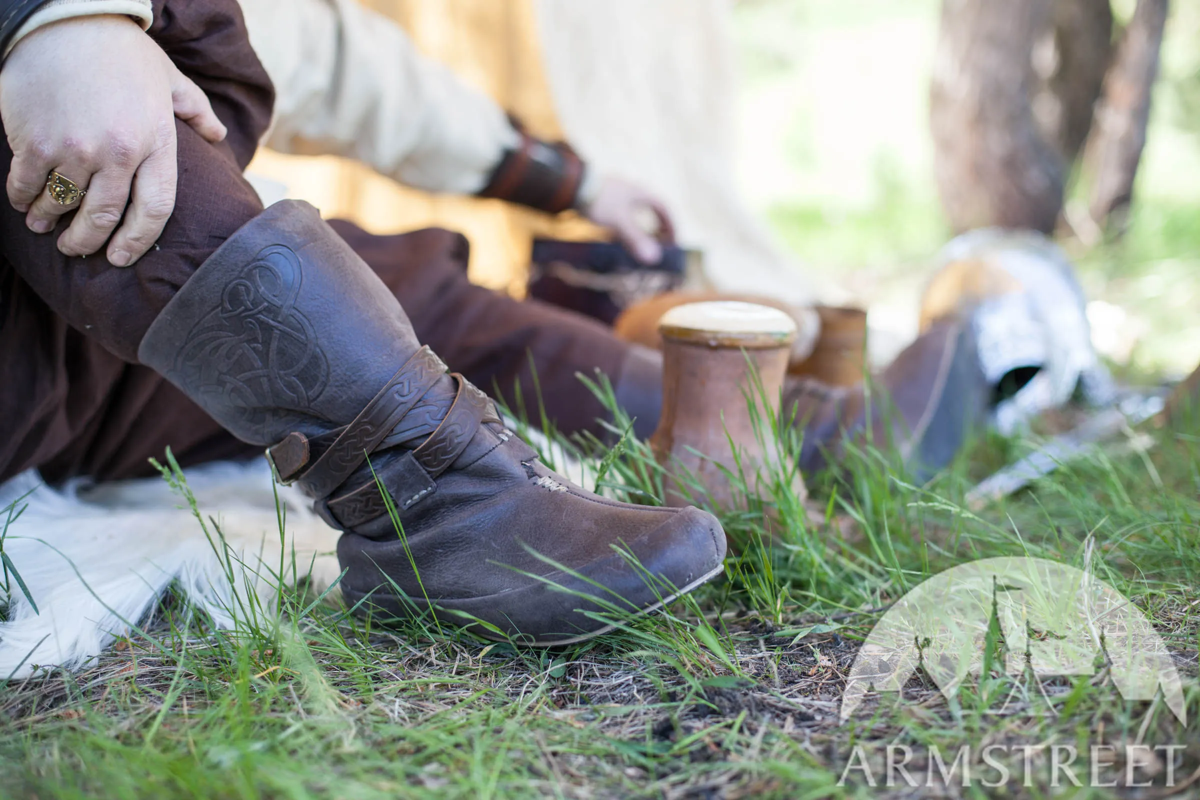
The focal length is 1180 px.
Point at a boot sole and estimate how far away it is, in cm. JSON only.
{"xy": [558, 641], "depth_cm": 71.9}
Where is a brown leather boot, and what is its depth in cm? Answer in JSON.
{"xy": [417, 441], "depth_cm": 74.6}
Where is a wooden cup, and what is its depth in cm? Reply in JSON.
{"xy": [720, 395], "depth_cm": 86.2}
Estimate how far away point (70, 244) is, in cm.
72.7
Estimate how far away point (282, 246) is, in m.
0.73
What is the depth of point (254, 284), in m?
0.73
